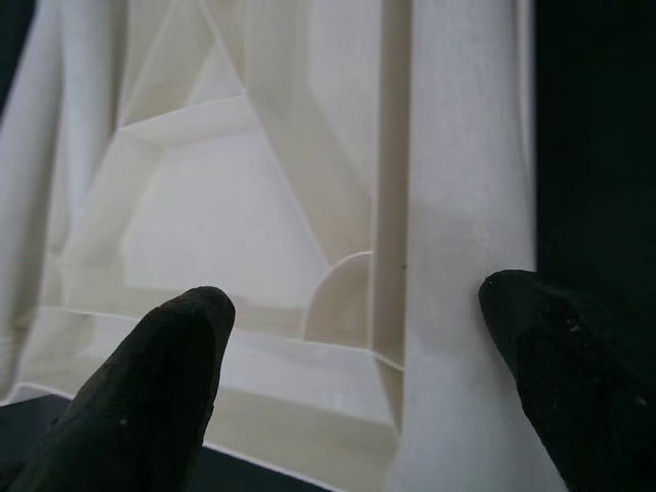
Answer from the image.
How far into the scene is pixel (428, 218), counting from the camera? 4.5 inches.
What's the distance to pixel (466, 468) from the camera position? 3.7 inches.
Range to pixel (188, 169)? 8.5 inches.
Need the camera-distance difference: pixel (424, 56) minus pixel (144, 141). -4.4 inches.
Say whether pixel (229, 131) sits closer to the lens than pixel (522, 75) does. Nope.
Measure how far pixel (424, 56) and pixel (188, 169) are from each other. 5.4 inches.
